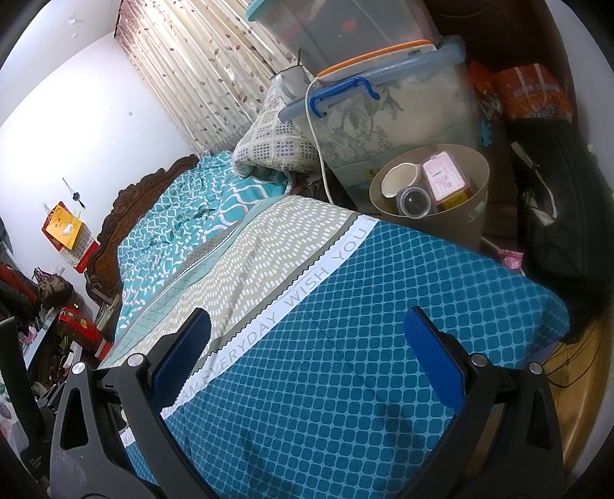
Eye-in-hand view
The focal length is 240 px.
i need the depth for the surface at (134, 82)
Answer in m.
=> ~1.578 m
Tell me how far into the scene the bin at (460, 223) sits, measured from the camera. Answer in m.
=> ~0.277 m
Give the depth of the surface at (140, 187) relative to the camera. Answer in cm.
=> ~185.8 cm
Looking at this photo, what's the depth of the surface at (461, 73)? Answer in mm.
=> ~279 mm
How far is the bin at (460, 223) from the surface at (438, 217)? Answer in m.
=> ~0.041 m
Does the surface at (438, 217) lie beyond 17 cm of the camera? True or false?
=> true
